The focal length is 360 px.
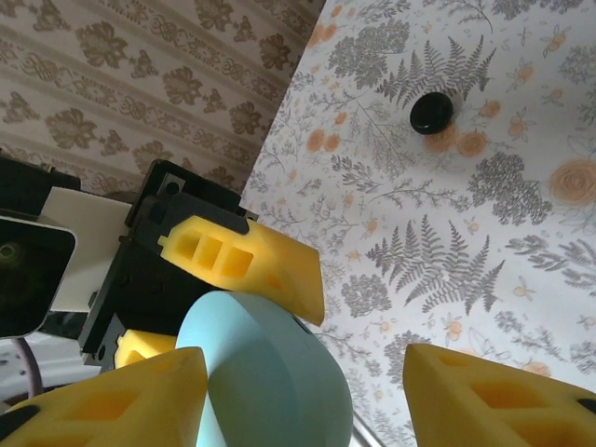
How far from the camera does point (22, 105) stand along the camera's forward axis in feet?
1.769

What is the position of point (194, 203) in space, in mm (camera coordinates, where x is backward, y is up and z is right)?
(-136, 7, -40)

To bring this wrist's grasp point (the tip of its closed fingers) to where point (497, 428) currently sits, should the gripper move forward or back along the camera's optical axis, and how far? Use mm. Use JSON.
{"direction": "back", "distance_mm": 38}

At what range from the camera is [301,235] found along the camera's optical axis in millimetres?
550

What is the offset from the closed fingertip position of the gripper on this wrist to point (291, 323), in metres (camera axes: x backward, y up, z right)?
(-0.002, 0.009, -0.004)

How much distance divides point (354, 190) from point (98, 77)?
17.63 inches

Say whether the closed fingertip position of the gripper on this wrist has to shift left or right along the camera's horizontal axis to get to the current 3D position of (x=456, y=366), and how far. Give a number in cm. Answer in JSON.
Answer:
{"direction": "right", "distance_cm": 3.2}

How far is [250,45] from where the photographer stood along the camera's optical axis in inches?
27.05

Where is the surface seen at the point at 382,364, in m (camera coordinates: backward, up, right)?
(-0.397, -0.155, 0.089)

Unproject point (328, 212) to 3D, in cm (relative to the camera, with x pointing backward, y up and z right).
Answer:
(-51.8, 1.5, 3.9)

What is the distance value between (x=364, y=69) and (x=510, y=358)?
41.9 centimetres

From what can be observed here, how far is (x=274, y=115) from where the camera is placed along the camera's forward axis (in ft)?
2.520

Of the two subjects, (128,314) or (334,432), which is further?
(128,314)

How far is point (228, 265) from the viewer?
12.3 centimetres

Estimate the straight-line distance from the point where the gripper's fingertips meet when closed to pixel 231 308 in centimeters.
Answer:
2.4

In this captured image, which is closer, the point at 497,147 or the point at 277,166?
the point at 497,147

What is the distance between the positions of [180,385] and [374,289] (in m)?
0.373

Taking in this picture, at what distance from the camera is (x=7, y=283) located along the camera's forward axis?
0.384ft

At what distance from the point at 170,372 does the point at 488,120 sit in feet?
1.304

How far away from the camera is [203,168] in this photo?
729 millimetres

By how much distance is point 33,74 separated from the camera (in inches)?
20.97

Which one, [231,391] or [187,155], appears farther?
[187,155]

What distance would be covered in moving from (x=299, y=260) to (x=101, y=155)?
0.619 meters

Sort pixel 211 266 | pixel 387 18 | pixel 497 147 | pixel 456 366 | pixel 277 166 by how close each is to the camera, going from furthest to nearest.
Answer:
pixel 277 166
pixel 387 18
pixel 497 147
pixel 211 266
pixel 456 366

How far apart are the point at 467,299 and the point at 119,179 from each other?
593 millimetres

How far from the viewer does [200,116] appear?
2.255 feet

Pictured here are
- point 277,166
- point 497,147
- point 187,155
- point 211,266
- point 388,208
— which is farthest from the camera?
point 187,155
